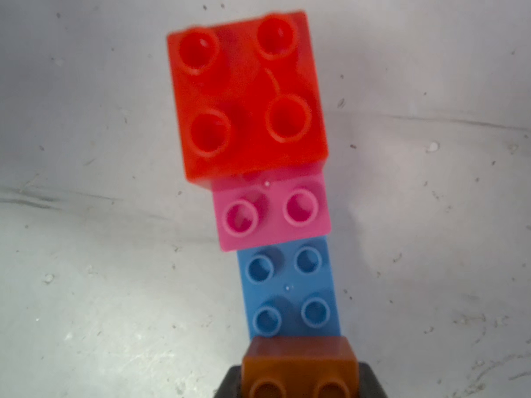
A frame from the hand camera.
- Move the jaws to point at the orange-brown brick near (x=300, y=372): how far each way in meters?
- The move is 0.000 metres to the right and 0.018 metres up.
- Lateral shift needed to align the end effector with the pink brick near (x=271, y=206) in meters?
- My estimate is 0.008 metres to the left.
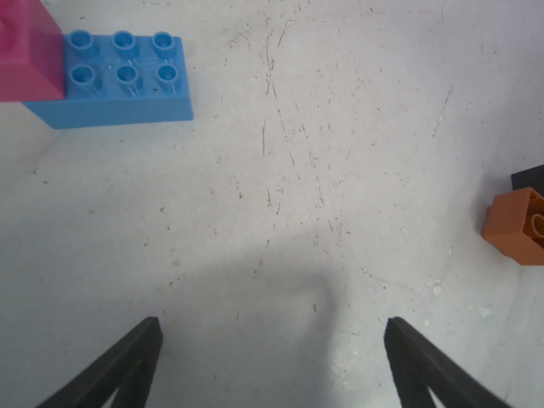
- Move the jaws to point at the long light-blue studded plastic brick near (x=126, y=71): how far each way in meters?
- The move is 0.065 metres to the left and 0.090 metres up.
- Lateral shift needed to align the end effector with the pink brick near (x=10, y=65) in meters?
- My estimate is 0.086 metres to the left.
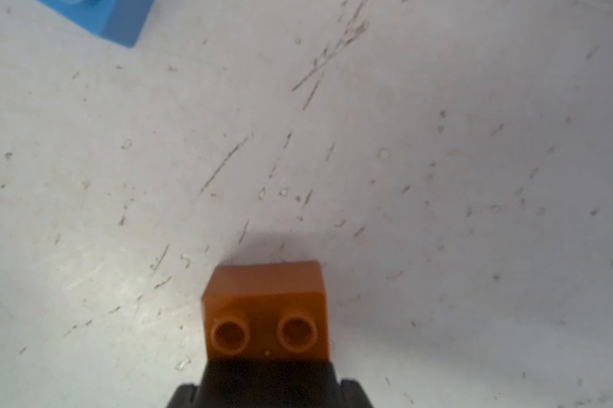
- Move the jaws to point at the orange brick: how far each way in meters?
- The move is 0.001 metres to the left and 0.021 metres up.
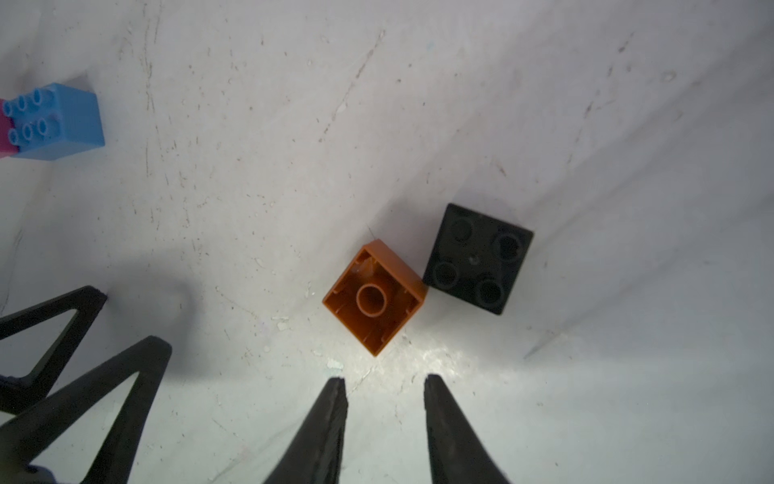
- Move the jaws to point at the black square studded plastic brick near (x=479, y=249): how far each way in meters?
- The move is 0.035 metres to the right and 0.039 metres up.
